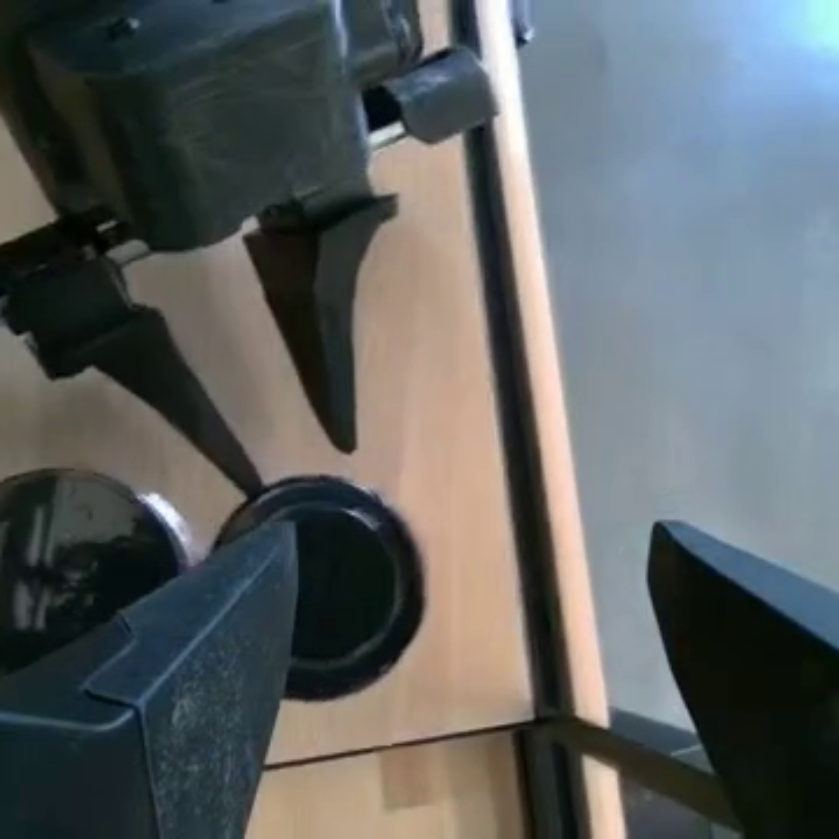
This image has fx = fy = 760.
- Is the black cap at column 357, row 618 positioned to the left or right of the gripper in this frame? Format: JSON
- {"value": "left"}
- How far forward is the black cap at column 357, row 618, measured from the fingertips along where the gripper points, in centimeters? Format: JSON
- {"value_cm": 3.0}
